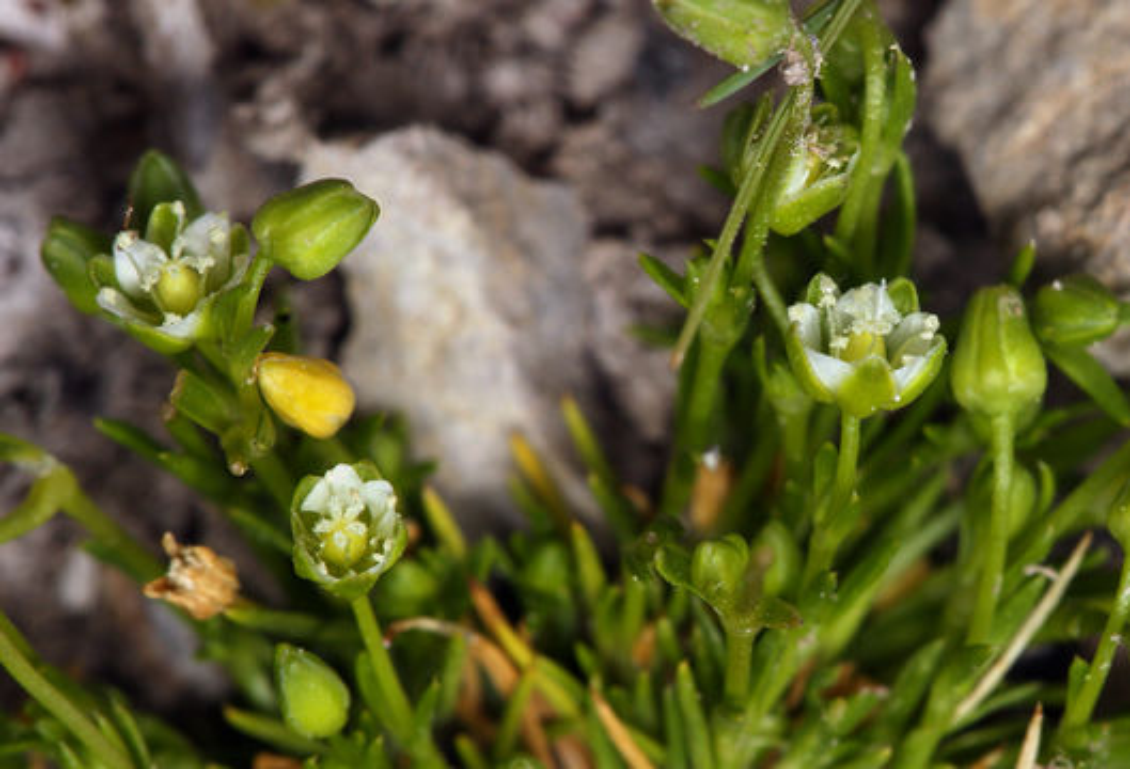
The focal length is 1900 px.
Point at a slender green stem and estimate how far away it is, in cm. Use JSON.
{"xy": [733, 225], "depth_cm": 5.6}
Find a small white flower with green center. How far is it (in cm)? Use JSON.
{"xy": [864, 344], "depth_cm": 5.9}
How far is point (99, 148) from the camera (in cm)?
8.1
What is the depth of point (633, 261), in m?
0.079
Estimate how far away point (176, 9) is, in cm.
8.0
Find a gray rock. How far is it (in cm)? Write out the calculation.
Position in the image: (477, 308)
Edge pixels: (396, 133), (575, 500)
Size in the image = √((575 - 396)² + (500 - 133)²) = 408 px
Actual size ≈ 1.7 cm
Depth = focal length · actual size / size in the image = 1900 · 1.7 / 408 = 7.9 cm
